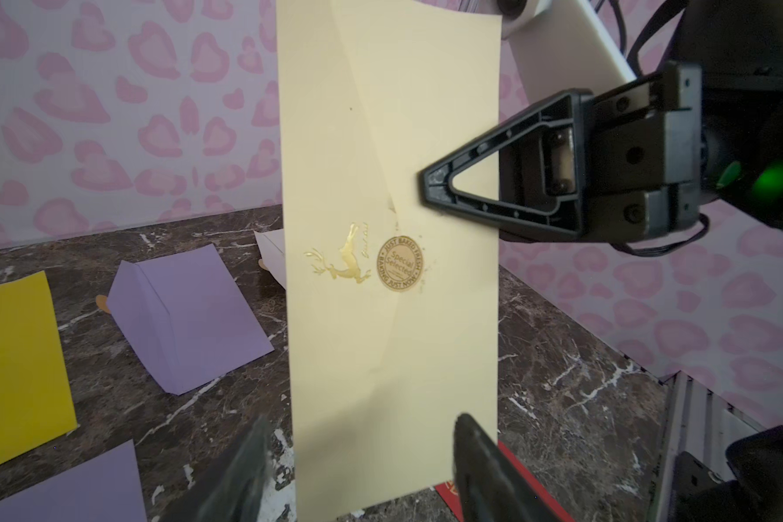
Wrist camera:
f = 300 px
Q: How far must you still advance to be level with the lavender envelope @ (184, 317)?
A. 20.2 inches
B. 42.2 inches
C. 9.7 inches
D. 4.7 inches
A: C. 9.7 inches
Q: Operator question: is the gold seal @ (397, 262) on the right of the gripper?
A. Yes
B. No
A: A. Yes
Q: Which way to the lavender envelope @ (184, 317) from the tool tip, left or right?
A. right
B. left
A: B. left
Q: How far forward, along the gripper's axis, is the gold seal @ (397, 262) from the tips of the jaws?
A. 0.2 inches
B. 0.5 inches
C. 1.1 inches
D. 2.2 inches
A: D. 2.2 inches
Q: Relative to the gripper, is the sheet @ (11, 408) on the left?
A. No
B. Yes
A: B. Yes
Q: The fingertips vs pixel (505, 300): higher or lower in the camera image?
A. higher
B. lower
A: B. lower
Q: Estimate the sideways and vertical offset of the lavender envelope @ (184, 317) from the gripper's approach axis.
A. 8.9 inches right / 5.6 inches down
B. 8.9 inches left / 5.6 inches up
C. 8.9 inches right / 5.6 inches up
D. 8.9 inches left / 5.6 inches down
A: D. 8.9 inches left / 5.6 inches down
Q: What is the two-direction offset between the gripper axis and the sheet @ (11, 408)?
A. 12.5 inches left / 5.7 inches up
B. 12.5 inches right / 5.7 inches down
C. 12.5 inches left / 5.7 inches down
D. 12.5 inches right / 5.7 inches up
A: C. 12.5 inches left / 5.7 inches down
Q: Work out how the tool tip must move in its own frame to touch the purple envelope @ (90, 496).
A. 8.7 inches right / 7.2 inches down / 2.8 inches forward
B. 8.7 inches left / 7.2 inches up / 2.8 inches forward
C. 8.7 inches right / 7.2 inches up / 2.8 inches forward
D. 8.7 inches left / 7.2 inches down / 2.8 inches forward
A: D. 8.7 inches left / 7.2 inches down / 2.8 inches forward
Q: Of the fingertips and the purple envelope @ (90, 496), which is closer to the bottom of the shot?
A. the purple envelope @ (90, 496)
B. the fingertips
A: A. the purple envelope @ (90, 496)
